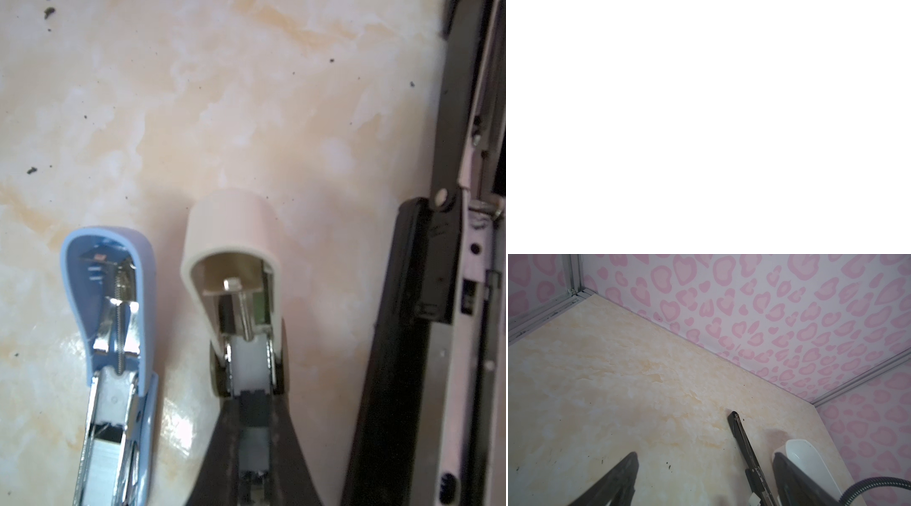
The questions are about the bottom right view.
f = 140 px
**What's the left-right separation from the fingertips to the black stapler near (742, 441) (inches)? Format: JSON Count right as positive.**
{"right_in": 4.1}

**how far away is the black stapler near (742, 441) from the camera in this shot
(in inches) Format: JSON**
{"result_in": 14.7}

